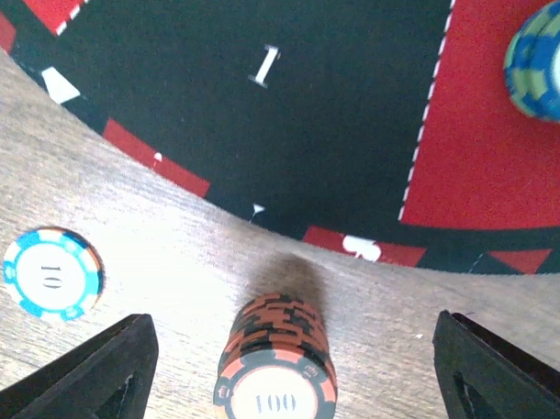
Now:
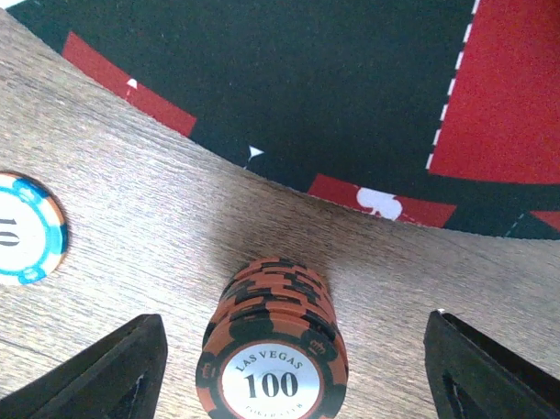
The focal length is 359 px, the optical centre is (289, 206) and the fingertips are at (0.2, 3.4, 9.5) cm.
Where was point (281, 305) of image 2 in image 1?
[281, 337]
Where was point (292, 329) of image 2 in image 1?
[290, 357]
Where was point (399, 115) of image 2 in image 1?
[375, 178]
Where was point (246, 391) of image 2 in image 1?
[255, 408]
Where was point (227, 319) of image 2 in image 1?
[238, 349]
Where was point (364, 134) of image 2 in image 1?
[346, 193]
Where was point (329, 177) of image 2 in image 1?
[319, 227]
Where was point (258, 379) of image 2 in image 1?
[264, 398]
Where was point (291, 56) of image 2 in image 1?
[285, 132]
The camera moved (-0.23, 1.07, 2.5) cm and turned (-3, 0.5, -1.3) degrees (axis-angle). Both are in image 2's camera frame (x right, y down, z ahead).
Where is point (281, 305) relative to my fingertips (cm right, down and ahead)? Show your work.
In image 1: (281, 337)
Lens distortion: small
Without the rotation = (281, 337) rotated by (3, -0.5, 1.3) degrees = (275, 316)
Parallax in y = 316 − 305 = 11 px
Pixels from centre = 316 − 206 = 110 px
Depth = (focal length × move down − pixels from centre × move ahead) ÷ parallax = (359 × 1.07 − 110 × 2.5) ÷ 11 = (384.13 − 275) ÷ 11 = 109.13 ÷ 11 = 9.9 cm
Right of the camera = (x − centre x) × depth ÷ focal length = (281 − 289) × 9.9 ÷ 359 = -0.2 cm
Down from the camera = (y − centre y) × depth ÷ focal length = (305 − 206) × 9.9 ÷ 359 = 2.7 cm
From the fingertips = (right, down, depth) − fingertips = (-0.2, 2.7, 9.9) − (0.2, 3.4, 9.5) = (-0.4, -0.7, 0.4) cm
Between the fingers? maybe
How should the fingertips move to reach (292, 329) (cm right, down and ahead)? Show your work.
In image 1: (290, 357)
Lens distortion: small
Without the rotation = (290, 357) rotated by (3, -0.5, 1.3) degrees = (284, 335)
Parallax in x = 284 − 292 = -8 px, too small to triangulate
Depth by eye ≈ 8.9 cm
Right of the camera = (x − centre x) × depth ÷ focal length = (292 − 289) × 8.9 ÷ 359 = 0.1 cm
Down from the camera = (y − centre y) × depth ÷ focal length = (329 − 206) × 8.9 ÷ 359 = 3.0 cm
From the fingertips = (right, down, depth) − fingertips = (0.1, 3.0, 8.9) − (0.2, 3.4, 9.5) = (-0.1, -0.4, -0.6) cm
Between the fingers? yes
